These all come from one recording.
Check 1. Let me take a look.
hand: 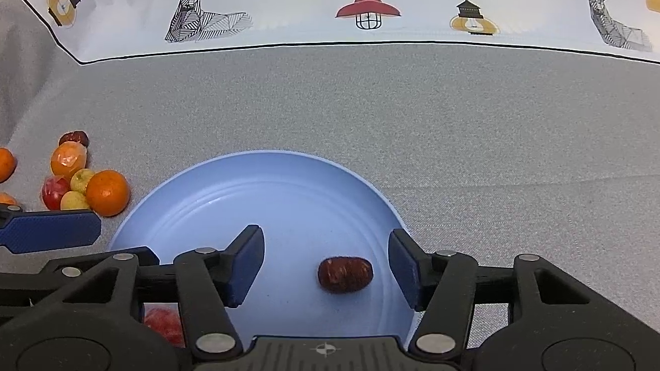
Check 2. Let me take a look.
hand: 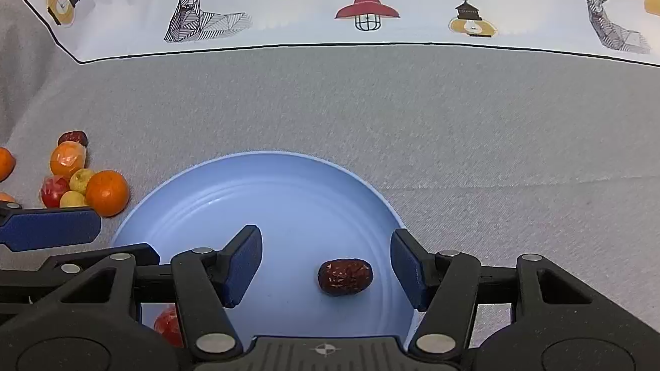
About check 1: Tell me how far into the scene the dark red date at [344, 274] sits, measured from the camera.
about 208 mm
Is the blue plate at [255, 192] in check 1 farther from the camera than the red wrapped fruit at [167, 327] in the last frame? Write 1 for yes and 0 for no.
1
